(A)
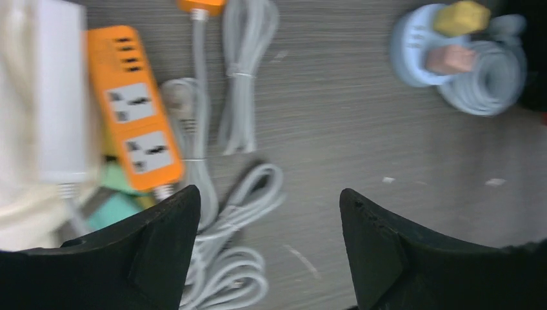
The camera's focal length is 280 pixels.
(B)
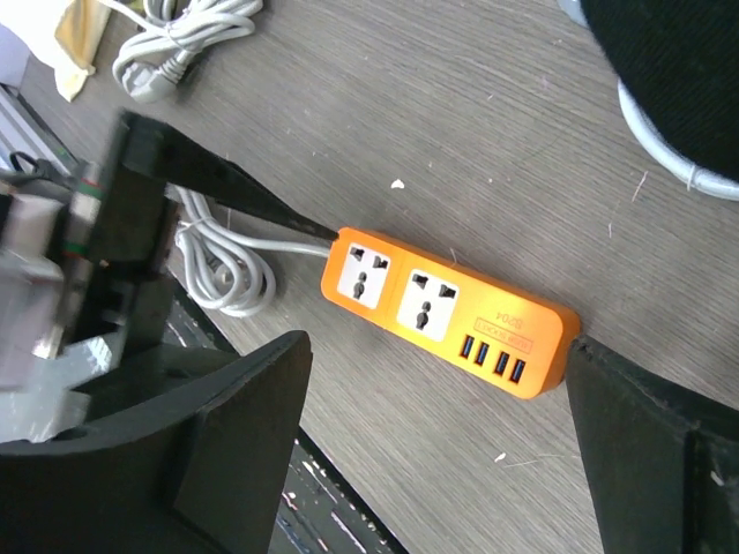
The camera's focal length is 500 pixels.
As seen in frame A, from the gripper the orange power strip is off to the left.
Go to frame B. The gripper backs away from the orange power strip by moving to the left.
